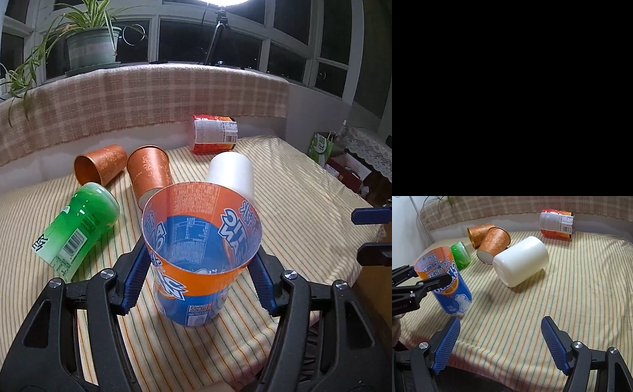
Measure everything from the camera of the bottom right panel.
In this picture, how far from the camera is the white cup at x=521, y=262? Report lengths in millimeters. Approximately 226 millimeters
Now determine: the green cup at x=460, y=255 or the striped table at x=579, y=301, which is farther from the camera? The green cup
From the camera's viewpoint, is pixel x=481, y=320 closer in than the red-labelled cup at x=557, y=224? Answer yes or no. Yes
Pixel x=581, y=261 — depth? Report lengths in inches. Approximately 10.9 inches
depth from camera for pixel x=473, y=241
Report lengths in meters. Approximately 0.369 meters
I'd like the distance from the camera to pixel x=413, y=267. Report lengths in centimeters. Approximately 18.4 centimeters
